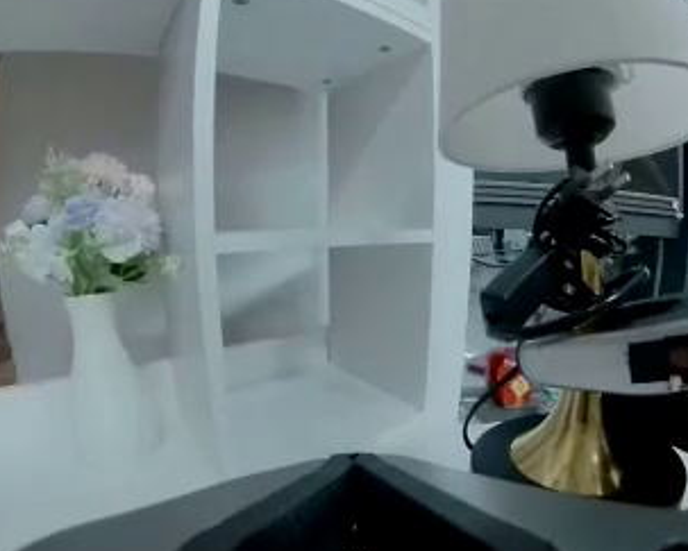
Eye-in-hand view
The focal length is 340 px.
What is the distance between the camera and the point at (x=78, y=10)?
0.248 metres
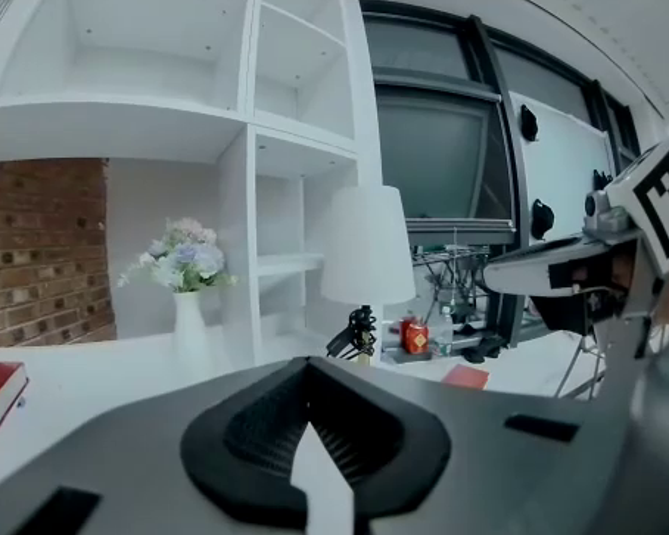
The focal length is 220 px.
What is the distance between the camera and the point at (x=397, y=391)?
0.078 metres
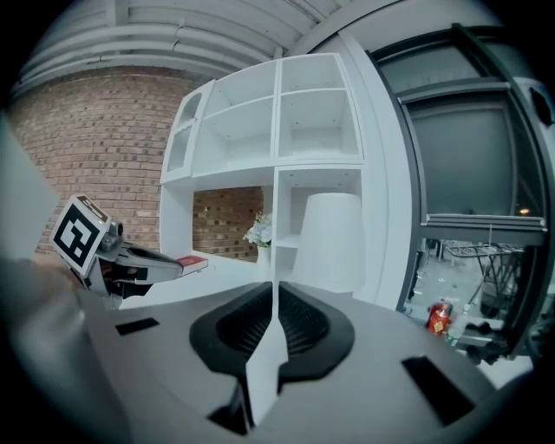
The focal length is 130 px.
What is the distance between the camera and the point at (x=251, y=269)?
0.673 metres
